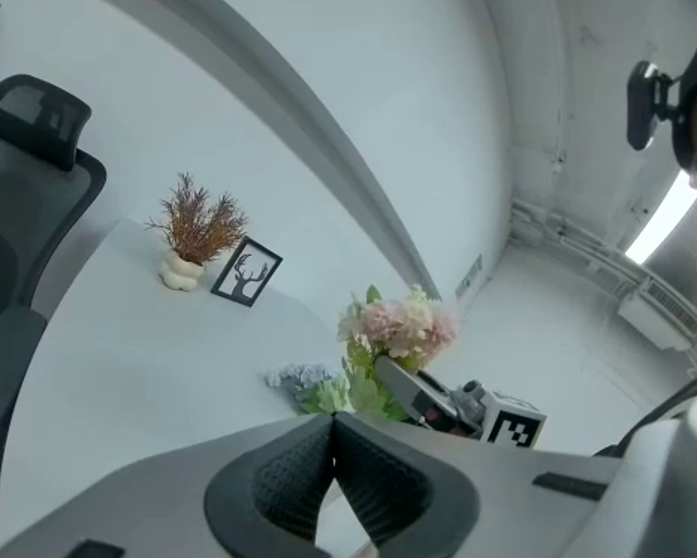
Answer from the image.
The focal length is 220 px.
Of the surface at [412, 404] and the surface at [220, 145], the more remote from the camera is the surface at [220, 145].
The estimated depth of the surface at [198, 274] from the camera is 50.5 centimeters.
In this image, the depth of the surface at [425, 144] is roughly 111.2 centimeters.
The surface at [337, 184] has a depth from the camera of 107.5 centimeters.
